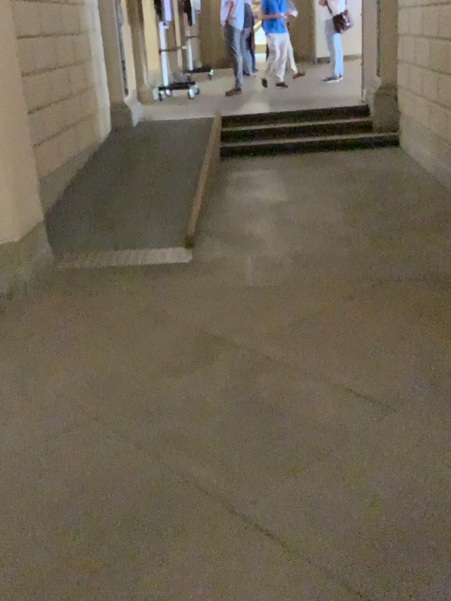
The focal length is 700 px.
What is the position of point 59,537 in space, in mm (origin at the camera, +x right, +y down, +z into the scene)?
(-509, 723, 2193)

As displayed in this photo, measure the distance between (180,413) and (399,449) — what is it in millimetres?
849

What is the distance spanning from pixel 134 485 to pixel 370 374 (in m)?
1.15

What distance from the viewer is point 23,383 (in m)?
3.13

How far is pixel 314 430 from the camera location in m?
2.66

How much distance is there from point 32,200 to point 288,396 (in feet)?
7.52

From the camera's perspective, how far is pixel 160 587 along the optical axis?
6.52ft

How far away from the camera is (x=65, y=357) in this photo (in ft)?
11.0

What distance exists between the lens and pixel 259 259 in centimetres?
449

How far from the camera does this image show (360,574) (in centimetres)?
199

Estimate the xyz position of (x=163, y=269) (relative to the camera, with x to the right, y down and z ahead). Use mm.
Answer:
(-391, -198, 4452)

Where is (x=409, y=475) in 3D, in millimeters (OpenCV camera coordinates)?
(603, 572, 2381)

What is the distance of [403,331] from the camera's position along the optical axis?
11.2 feet

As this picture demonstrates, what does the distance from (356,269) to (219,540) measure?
2.40m

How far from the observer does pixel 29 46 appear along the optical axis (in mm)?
4701

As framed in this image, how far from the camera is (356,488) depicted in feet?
7.64

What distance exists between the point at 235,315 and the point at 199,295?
0.37 m
